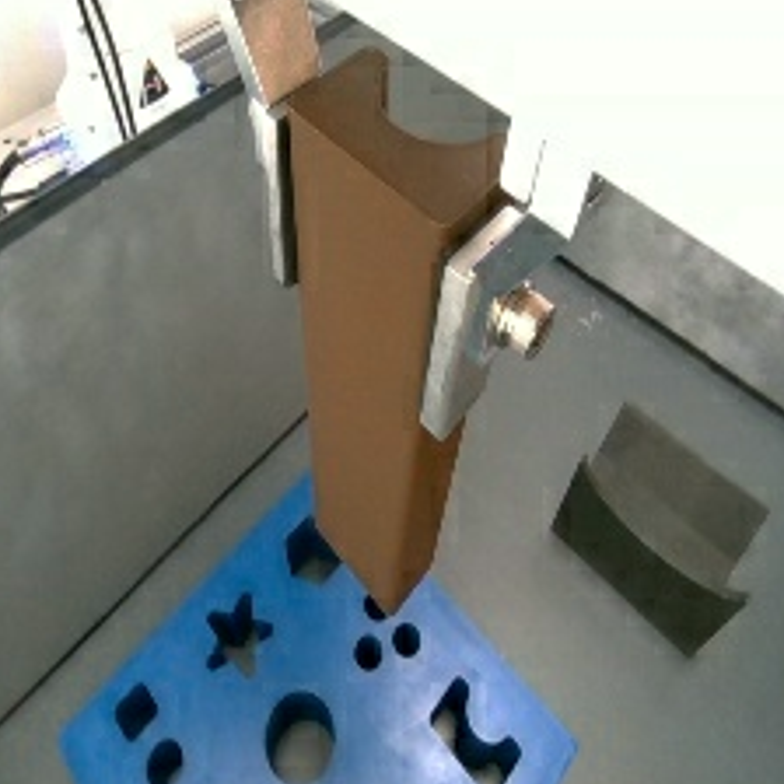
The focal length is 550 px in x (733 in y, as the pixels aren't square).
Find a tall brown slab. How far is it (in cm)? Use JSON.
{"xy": [376, 316], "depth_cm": 14.2}
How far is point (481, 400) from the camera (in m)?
0.519
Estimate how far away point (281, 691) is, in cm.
34.9
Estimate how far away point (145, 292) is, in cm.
43.0
